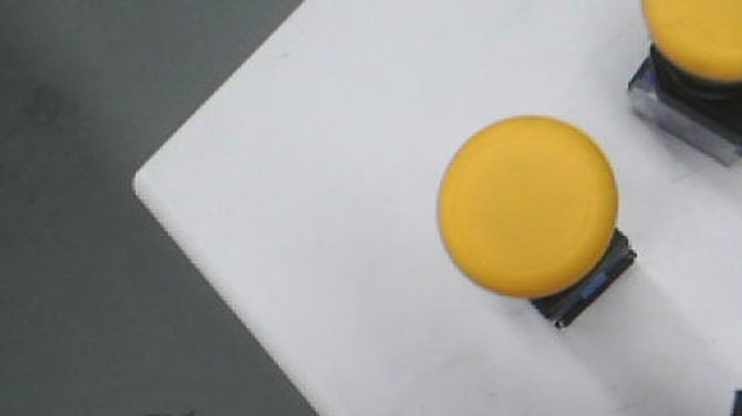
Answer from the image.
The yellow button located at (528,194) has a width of 0.037 m.
